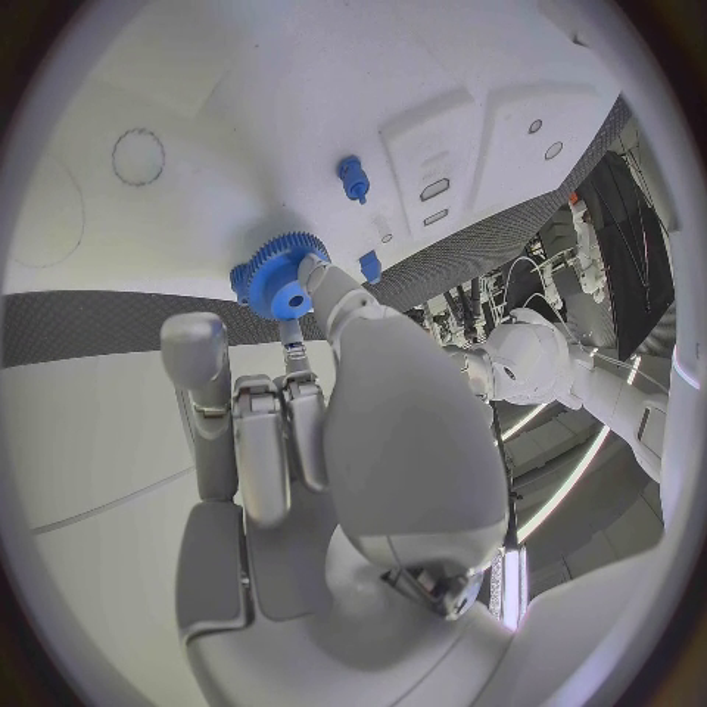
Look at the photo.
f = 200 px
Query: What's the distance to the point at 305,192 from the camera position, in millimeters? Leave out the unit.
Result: 101
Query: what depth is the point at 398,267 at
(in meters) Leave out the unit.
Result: 0.275
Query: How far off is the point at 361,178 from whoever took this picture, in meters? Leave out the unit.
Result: 0.090
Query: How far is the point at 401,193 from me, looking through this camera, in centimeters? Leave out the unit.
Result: 11.9
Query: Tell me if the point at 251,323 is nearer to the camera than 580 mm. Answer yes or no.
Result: Yes
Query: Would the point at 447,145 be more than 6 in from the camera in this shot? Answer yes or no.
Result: No
